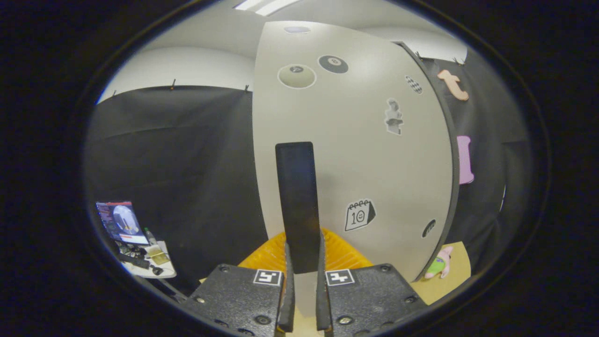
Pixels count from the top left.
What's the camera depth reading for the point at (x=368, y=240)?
16.6 centimetres
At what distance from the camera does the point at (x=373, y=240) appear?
16.6 centimetres
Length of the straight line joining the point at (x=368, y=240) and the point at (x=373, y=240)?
0.6 centimetres
